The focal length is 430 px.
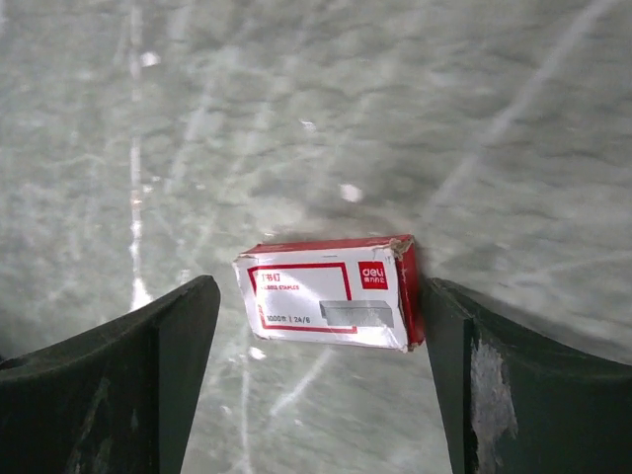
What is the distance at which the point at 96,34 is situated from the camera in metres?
0.204

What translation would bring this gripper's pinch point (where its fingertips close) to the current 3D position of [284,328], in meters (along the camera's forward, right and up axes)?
(0.016, -0.013, -0.017)

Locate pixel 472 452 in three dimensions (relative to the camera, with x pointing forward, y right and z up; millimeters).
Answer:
(95, 35, -49)

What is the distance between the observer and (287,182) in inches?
6.69

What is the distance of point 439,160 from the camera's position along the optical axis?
13.7 cm

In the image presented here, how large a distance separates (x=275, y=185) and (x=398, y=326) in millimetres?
74

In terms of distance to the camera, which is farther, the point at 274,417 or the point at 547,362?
the point at 274,417

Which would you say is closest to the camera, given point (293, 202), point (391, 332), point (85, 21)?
point (391, 332)

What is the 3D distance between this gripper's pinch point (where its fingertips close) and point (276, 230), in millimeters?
40

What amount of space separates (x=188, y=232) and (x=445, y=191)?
125 mm

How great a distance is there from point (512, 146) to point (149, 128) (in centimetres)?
15.8

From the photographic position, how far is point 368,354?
6.73 inches

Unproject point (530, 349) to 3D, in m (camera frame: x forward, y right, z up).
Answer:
(0.081, 0.042, -0.022)

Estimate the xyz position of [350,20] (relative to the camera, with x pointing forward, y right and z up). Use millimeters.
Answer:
(141, 11, 72)

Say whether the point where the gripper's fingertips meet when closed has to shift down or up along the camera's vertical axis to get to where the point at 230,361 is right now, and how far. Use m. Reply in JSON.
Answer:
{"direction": "down", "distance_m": 0.044}

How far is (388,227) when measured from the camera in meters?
0.153

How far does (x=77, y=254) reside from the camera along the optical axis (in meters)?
0.262

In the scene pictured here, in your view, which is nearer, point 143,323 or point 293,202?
point 143,323

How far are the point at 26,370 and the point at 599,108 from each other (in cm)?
14.2

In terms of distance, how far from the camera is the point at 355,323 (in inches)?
5.86

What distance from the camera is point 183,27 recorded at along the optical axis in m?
0.177

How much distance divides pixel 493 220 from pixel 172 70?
0.476 ft

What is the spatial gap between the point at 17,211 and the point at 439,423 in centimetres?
28.5

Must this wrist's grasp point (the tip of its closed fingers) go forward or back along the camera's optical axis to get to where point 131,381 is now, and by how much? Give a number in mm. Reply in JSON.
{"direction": "back", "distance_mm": 60}

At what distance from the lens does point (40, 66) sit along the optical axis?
232 mm

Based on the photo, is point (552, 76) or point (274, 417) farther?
point (274, 417)

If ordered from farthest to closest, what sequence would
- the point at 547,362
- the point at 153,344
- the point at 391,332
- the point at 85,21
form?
the point at 85,21, the point at 391,332, the point at 153,344, the point at 547,362
